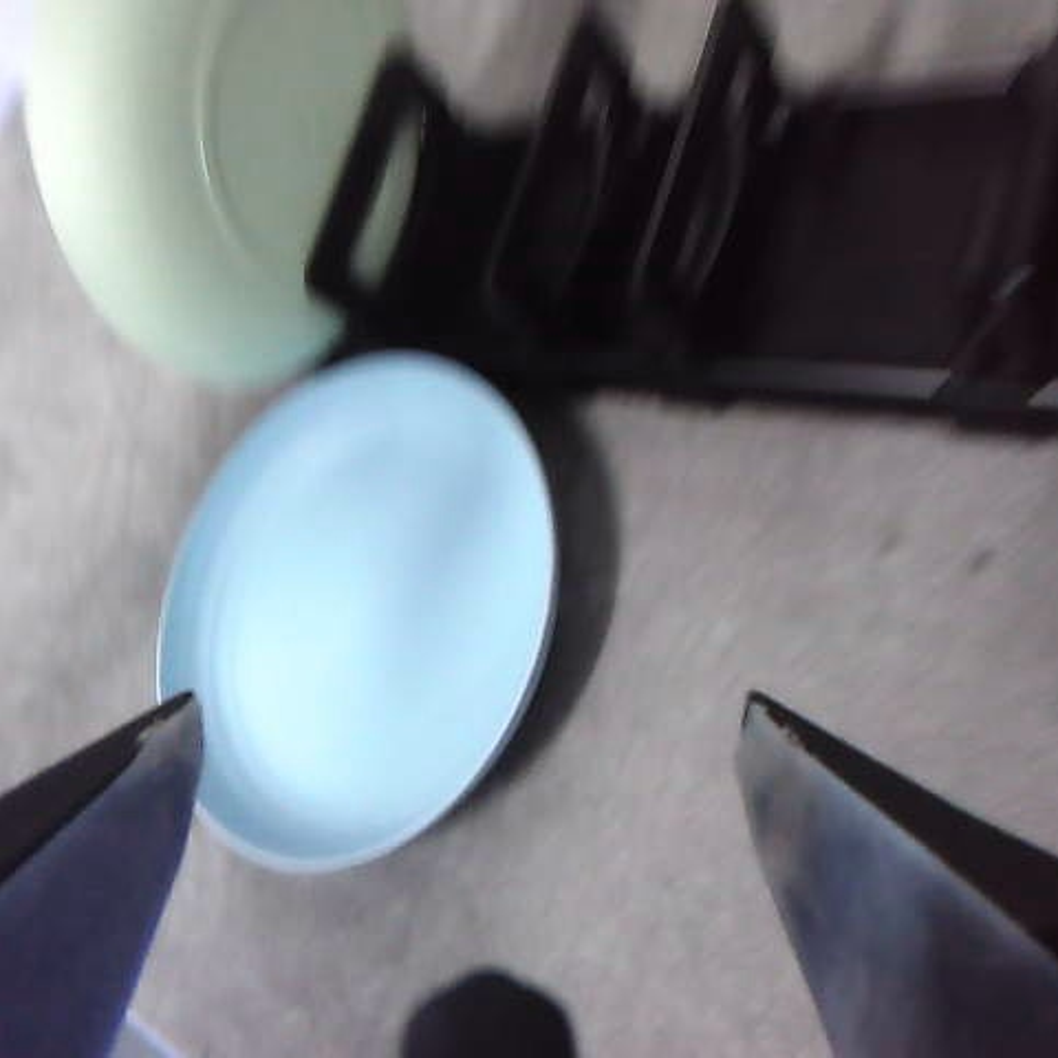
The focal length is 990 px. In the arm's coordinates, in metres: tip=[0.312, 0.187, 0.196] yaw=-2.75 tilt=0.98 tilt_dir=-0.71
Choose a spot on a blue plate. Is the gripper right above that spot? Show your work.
Blue plate: pixel (360, 605)
Where the gripper would land: (848, 876)
Offset right in the picture ≈ -0.176 m
Offset up in the picture ≈ 0.115 m
Picture right, in the arm's axes = (cos(yaw), sin(yaw)) = (cos(-2.75), sin(-2.75)) = (-0.924, -0.382)
Picture up, in the arm's axes = (-sin(yaw), cos(yaw)) = (0.382, -0.924)
Move = offset right × picture right + offset up × picture up = -0.176 × (-0.924, -0.382) + 0.115 × (0.382, -0.924) = (0.207, -0.039) m
Target = tip + move = (0.312, 0.187) + (0.207, -0.039) = (0.519, 0.148) m
Distance to move = √(0.207² + (-0.039)²) = 0.211 m
Lined up (within 0.02 m)? 0.211 ≥ 0.02, so no
